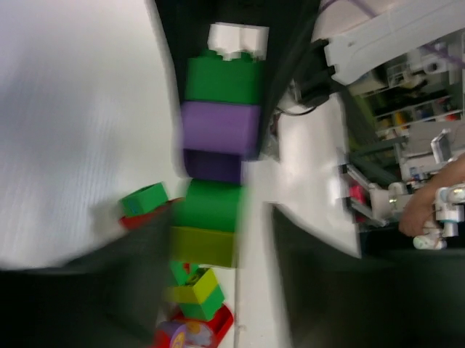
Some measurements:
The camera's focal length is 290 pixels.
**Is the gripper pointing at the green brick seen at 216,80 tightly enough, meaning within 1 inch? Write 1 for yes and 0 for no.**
0

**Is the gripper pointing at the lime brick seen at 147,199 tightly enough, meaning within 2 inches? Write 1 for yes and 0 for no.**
0

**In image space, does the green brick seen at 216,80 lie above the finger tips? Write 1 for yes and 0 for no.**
1

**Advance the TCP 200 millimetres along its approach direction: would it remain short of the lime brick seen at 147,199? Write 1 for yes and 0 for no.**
0

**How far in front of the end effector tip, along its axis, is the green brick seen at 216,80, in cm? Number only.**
3.5

